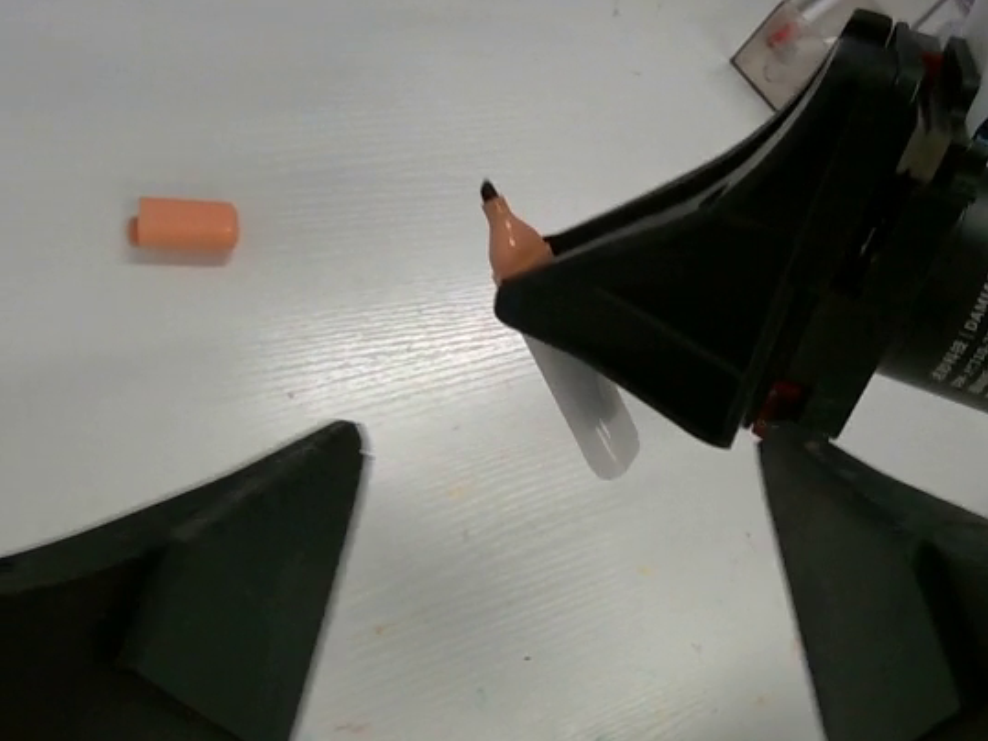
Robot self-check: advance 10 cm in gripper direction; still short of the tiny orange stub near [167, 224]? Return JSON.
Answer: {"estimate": true}
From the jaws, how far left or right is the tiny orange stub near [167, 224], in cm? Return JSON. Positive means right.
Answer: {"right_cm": -17.9}
